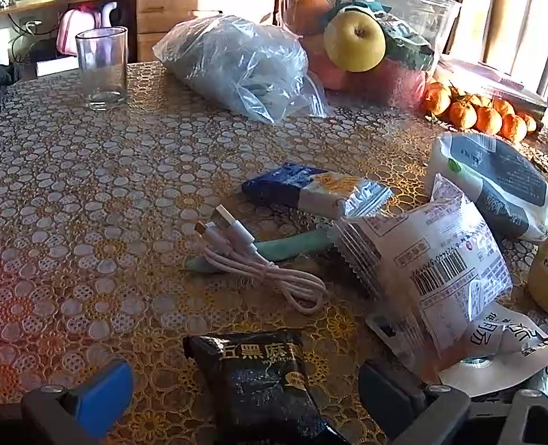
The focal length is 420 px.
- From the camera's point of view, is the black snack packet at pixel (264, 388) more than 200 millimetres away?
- No
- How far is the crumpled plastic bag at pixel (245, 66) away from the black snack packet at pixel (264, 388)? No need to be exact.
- My estimate is 294 millimetres.
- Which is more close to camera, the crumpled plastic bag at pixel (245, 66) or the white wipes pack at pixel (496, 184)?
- The white wipes pack, it seems.
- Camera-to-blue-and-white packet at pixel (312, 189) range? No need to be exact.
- It's about 256 millimetres away.
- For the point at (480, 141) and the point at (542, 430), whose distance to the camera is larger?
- Farther: the point at (480, 141)
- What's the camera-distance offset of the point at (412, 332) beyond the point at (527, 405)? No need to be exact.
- By about 106 millimetres.
